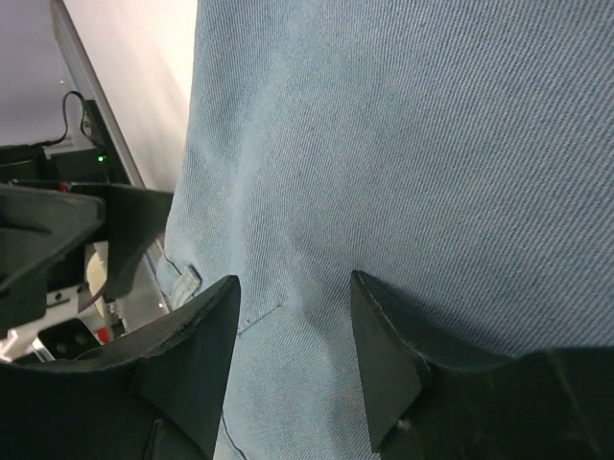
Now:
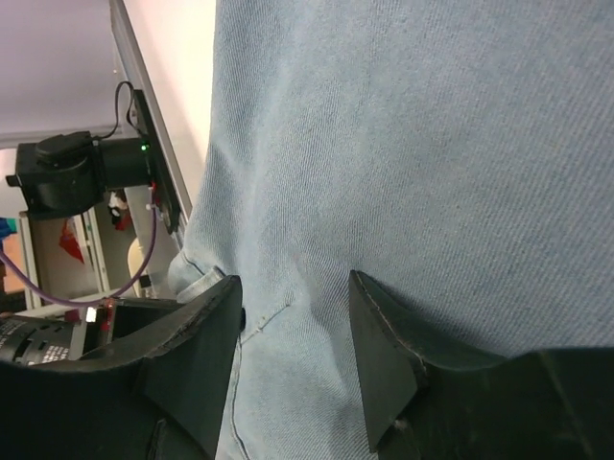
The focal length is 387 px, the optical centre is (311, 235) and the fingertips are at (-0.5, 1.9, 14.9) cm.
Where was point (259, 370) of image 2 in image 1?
[245, 374]
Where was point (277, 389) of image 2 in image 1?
[268, 393]
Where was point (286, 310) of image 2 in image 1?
[277, 311]
